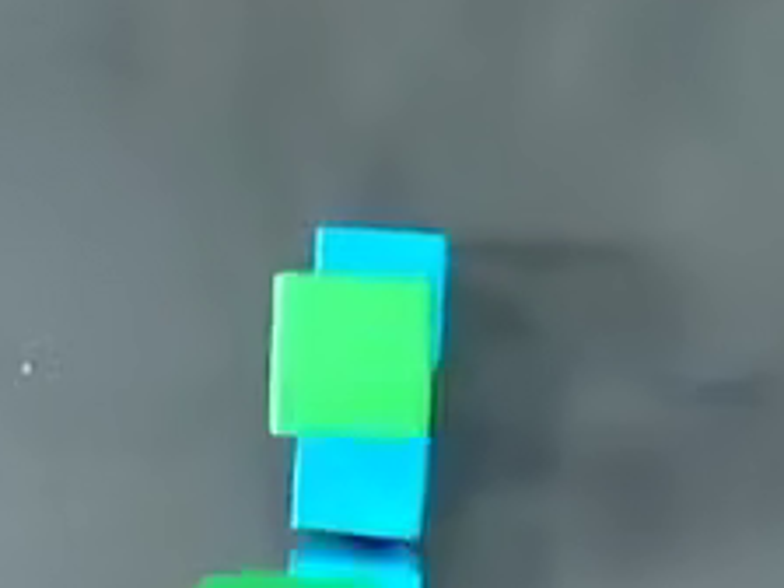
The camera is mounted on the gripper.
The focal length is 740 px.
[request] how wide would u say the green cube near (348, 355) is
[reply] Somewhere near 29mm.
